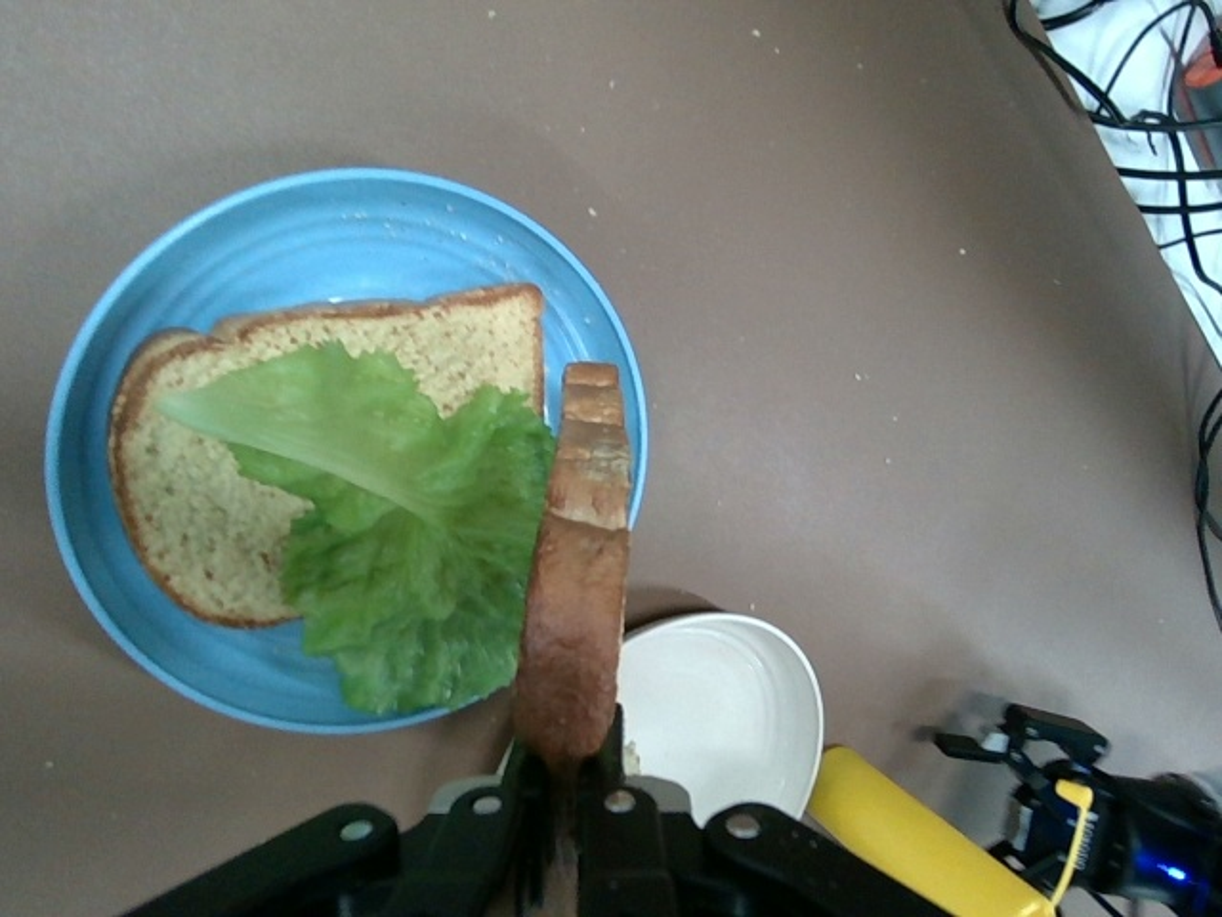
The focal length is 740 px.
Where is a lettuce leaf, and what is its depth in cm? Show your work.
Location: (405, 572)
Endpoints: (282, 572), (537, 419)
Span in pixels = √((537 − 282)² + (572 − 419)²) = 297 px
Actual span ≈ 9.9 cm
Distance from the camera = focal length × actual span / span in pixels = 740 × 9.9 / 297 = 24.7 cm
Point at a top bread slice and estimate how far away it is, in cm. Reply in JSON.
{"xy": [205, 526], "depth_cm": 23.1}
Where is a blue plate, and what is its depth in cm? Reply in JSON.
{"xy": [337, 234], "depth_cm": 24.2}
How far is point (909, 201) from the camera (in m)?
0.38
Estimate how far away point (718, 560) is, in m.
0.38
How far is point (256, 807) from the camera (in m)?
0.29
